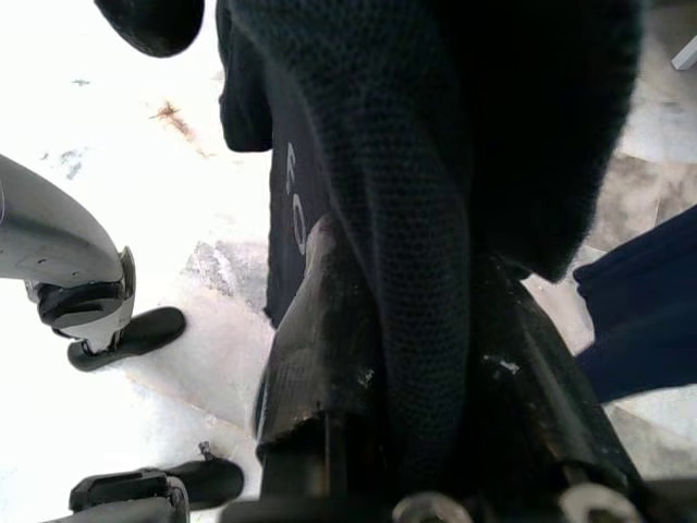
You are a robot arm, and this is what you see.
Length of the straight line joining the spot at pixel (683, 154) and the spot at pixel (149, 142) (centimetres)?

approximately 126.1 cm

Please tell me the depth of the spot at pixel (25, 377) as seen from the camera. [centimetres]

approximately 69.8 cm

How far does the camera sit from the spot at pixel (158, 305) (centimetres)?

approximately 76.9 cm

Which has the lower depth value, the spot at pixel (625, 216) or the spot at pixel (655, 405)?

the spot at pixel (655, 405)

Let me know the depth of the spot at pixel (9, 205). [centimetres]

approximately 28.7 cm

